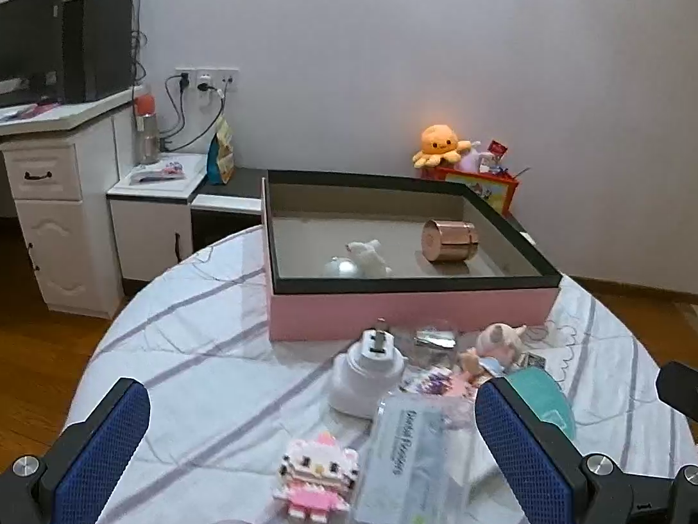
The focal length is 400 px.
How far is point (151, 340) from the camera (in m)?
0.29
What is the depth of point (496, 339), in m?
0.28
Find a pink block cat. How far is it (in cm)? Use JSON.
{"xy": [317, 478], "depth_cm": 19.4}
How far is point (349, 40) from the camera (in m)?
1.23
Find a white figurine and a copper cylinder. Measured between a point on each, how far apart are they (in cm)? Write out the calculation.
White figurine: pixel (370, 256), depth ≈ 33.6 cm
Copper cylinder: pixel (448, 241), depth ≈ 40.1 cm
Difference across the image ≈ 9.7 cm
Depth difference = 40.1 − 33.6 = 6.5 cm
Straight-line distance = √(difference across the image² + depth difference²) = √(9.7² + 6.5²) = 11.7 cm
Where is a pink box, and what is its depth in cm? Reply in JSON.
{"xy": [408, 309], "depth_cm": 31.0}
